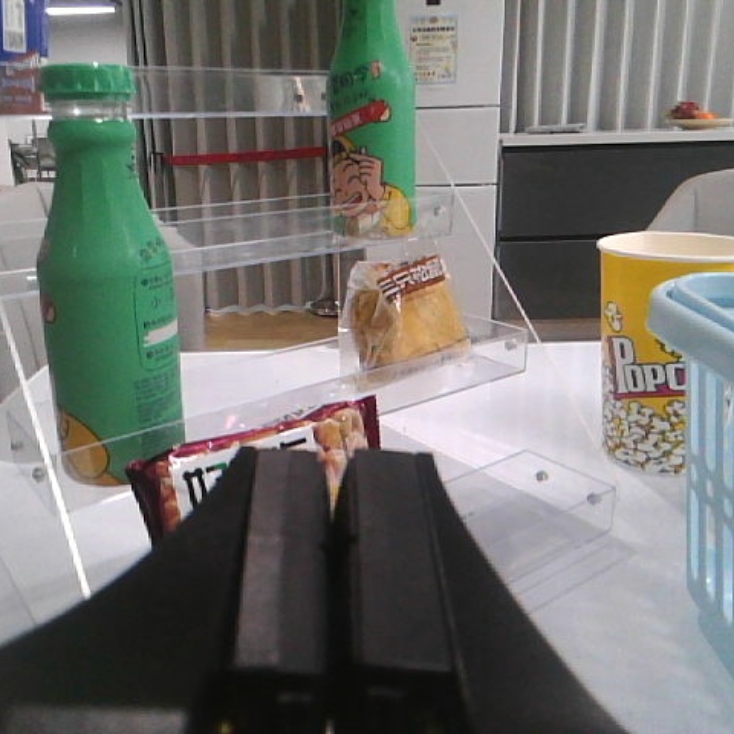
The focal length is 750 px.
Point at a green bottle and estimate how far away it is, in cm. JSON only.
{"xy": [106, 263], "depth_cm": 35.5}
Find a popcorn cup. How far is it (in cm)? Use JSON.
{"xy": [646, 413], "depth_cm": 58.9}
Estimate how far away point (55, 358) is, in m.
0.372
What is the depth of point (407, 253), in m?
0.562
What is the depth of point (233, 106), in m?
0.524
